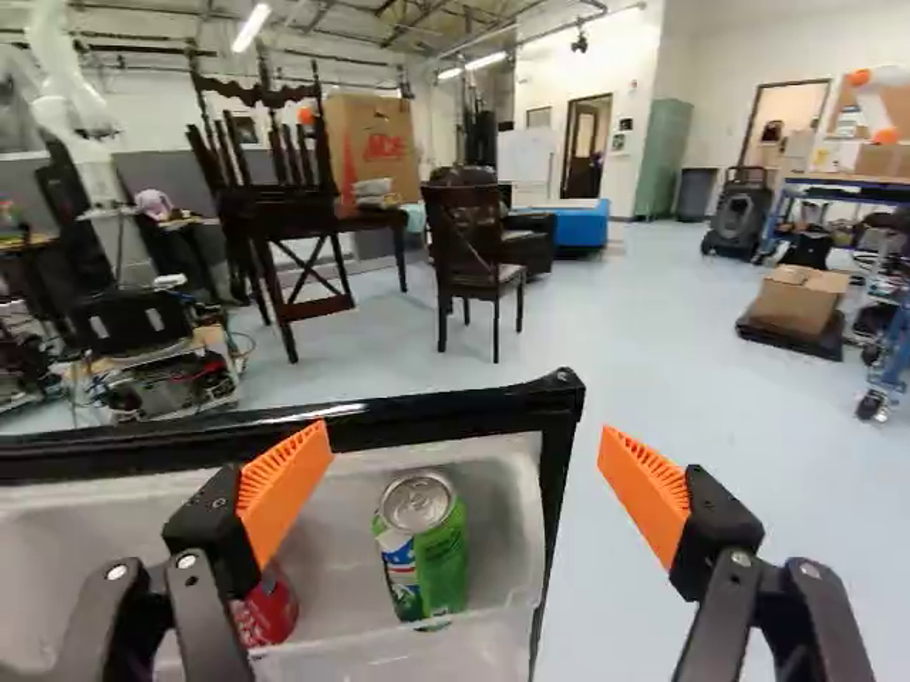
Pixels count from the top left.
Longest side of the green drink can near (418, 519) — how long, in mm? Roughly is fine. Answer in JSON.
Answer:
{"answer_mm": 104}
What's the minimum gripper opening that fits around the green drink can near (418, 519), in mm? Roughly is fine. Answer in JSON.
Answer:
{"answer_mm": 57}
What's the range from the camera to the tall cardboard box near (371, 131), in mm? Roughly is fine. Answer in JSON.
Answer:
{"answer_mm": 2116}
